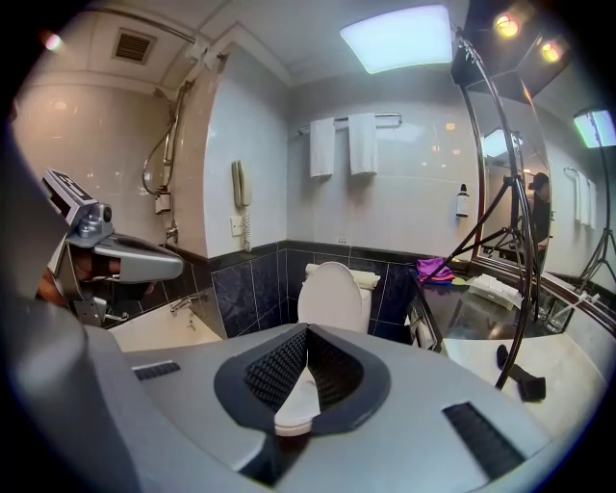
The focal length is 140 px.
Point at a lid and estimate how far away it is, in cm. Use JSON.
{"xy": [330, 300], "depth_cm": 73.1}
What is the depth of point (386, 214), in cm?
71.8
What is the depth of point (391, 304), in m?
0.801
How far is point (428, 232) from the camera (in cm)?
63.5
